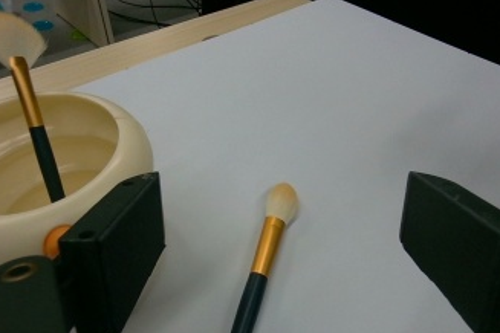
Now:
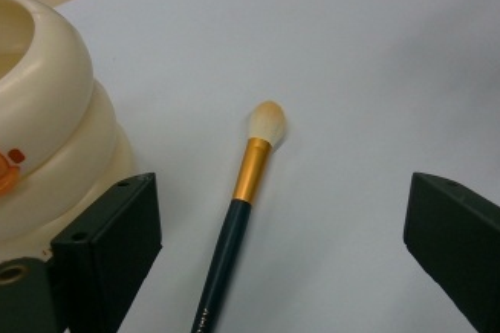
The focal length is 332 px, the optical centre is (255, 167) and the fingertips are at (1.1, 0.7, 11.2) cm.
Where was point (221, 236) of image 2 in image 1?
[240, 307]
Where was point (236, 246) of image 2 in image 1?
[253, 318]
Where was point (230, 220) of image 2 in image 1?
[248, 293]
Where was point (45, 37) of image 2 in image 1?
[123, 140]
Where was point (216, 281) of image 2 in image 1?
out of view
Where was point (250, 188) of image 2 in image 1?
[266, 262]
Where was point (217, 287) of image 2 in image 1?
out of view
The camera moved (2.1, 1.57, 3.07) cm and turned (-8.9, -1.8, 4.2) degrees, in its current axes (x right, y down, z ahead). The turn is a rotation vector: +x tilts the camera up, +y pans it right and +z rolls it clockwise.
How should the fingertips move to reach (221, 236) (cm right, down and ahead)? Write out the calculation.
Match in image 1: (240, 307)
Lens distortion: small
With the camera's turn undone = (240, 307) rotated by (8.9, 1.8, -4.2) degrees = (259, 250)
Shift in x = 259 - 221 = 38 px
Pixels from centre = 259 - 255 = 4 px
Depth = (focal length * move right - pixels from centre * move ahead) / shift = (332 * 2.1 - 4 * 3.07) / 38 = (697.2 - 12.28) / 38 = 684.92 / 38 = 18.0 cm
Right of the camera = (x - centre x) * depth / focal length = (221 - 255) * 18.0 / 332 = -1.8 cm
Down from the camera = (y - centre y) * depth / focal length = (236 - 167) * 18.0 / 332 = 3.7 cm
From the fingertips = (right, down, depth) - fingertips = (-1.8, 3.7, 18.0) - (1.1, 0.7, 11.2) = (-2.9, 3.0, 6.8) cm
Between the fingers? no
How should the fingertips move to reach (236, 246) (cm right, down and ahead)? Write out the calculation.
Match in image 1: (253, 318)
Lens distortion: small
With the camera's turn undone = (253, 318) rotated by (8.9, 1.8, -4.2) degrees = (272, 259)
Shift in x = 272 - 236 = 36 px
Pixels from centre = 272 - 255 = 17 px
Depth = (focal length * move right - pixels from centre * move ahead) / shift = (332 * 2.1 - 17 * 3.07) / 36 = (697.2 - 52.19) / 36 = 645.01 / 36 = 17.9 cm
Right of the camera = (x - centre x) * depth / focal length = (236 - 255) * 17.9 / 332 = -1.0 cm
Down from the camera = (y - centre y) * depth / focal length = (246 - 167) * 17.9 / 332 = 4.3 cm
From the fingertips = (right, down, depth) - fingertips = (-1.0, 4.3, 17.9) - (1.1, 0.7, 11.2) = (-2.1, 3.6, 6.7) cm
Between the fingers? no
